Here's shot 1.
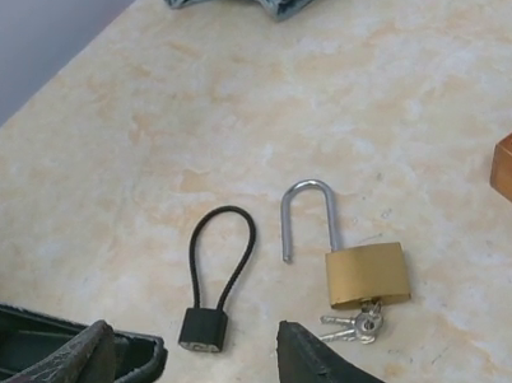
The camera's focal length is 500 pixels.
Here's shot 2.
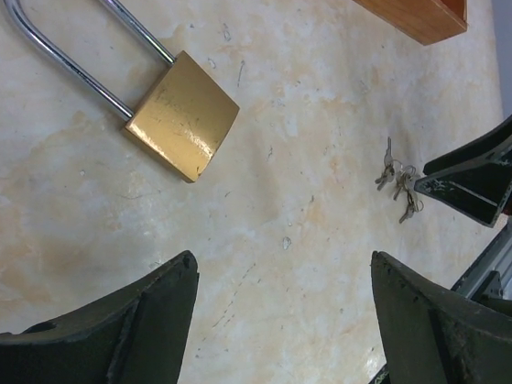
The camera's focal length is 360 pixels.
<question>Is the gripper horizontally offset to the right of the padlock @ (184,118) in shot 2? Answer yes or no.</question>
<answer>Yes.</answer>
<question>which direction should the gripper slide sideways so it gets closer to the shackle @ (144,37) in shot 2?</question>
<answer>Left.</answer>
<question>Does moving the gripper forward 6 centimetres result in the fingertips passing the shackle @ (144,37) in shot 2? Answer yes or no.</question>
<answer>No.</answer>
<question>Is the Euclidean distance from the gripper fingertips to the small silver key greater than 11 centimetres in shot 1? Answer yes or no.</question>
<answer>Yes.</answer>
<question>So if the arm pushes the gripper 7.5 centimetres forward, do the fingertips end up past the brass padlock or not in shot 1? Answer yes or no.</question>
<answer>No.</answer>
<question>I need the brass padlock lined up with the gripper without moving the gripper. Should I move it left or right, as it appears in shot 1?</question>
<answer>Left.</answer>
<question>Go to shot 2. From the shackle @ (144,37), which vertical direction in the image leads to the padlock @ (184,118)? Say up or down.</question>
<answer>Down.</answer>
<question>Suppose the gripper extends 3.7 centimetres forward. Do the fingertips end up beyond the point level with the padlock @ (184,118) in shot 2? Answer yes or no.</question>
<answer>No.</answer>
